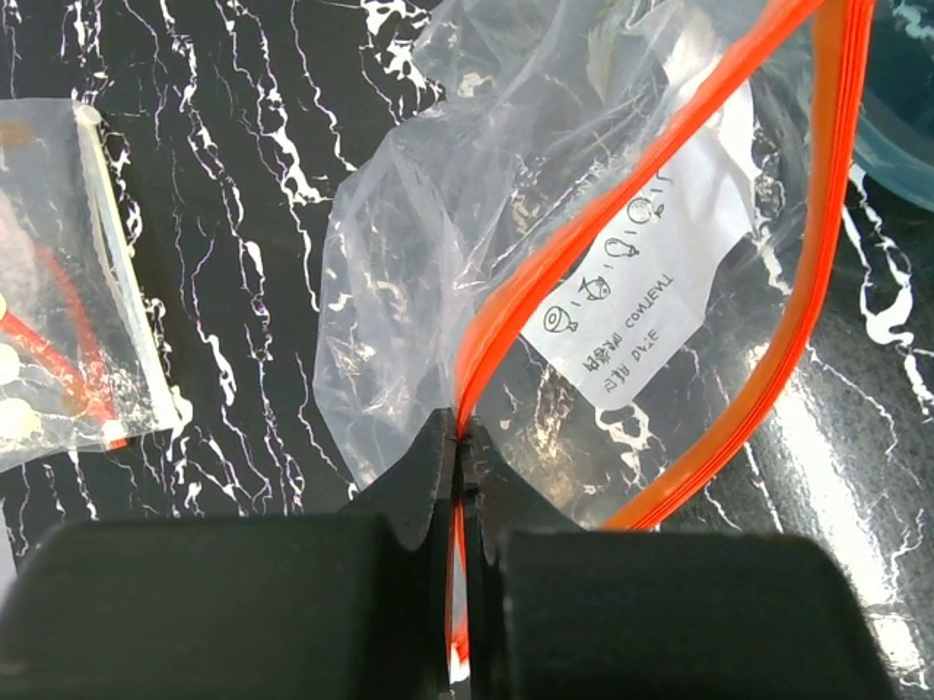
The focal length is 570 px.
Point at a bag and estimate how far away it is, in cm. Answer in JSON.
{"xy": [82, 382], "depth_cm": 40.1}
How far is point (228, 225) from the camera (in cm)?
40.0
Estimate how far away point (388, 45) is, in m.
0.35
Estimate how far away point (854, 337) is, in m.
0.26
